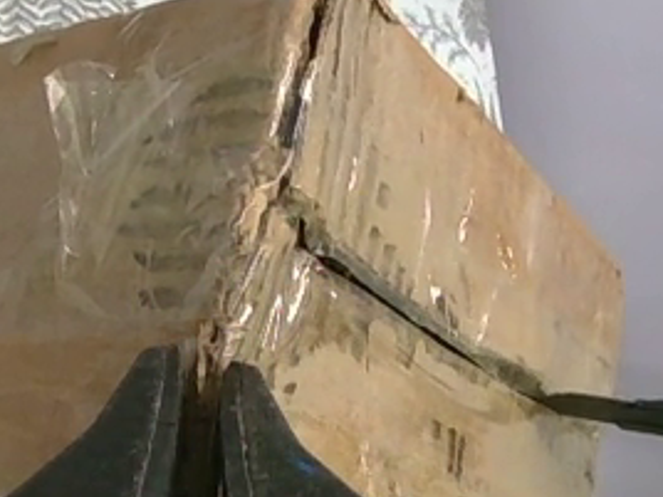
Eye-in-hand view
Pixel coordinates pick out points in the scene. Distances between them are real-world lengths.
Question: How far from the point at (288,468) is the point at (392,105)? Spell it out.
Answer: ten centimetres

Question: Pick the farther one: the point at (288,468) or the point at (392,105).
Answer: the point at (392,105)

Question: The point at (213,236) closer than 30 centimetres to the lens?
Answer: yes

